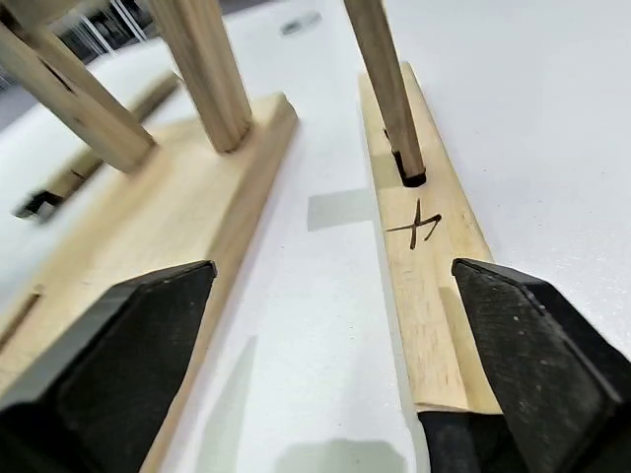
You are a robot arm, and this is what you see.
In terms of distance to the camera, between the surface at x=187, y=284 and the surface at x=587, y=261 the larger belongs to the surface at x=587, y=261.
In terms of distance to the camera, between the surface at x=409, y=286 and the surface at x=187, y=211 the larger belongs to the surface at x=187, y=211.
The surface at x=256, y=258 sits 17.5 centimetres from the camera.
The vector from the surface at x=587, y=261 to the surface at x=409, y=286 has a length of 6.9 centimetres.
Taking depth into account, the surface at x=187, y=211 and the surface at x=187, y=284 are 10.5 centimetres apart.
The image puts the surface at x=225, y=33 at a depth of 17.0 centimetres.
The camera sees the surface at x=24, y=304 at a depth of 17.7 centimetres.
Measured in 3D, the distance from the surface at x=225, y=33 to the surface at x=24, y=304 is 19.8 centimetres.
